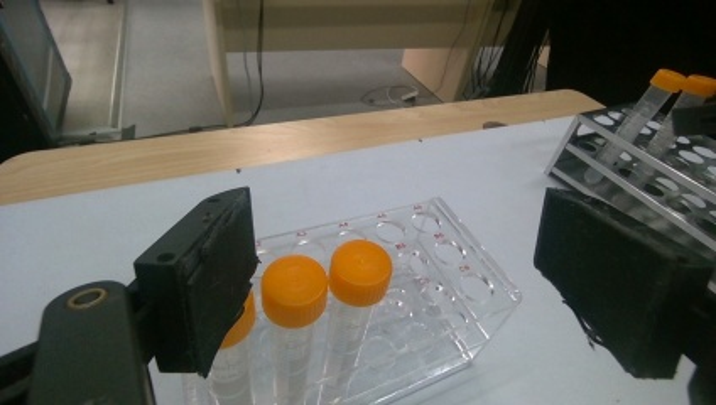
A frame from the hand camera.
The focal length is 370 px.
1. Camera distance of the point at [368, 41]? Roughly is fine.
The depth is 153 centimetres.
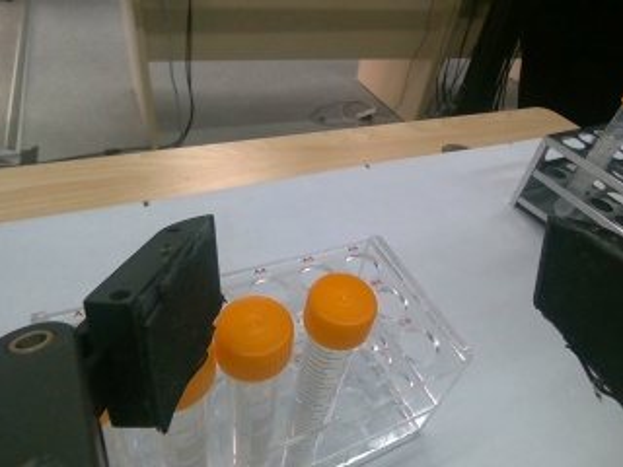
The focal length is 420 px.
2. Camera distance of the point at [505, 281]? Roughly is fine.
The depth is 31 centimetres.
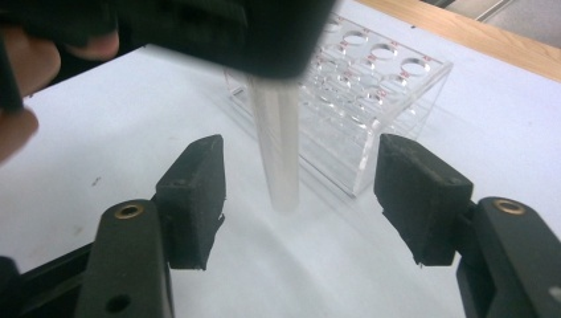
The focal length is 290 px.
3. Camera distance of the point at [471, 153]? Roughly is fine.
The depth is 22 centimetres.
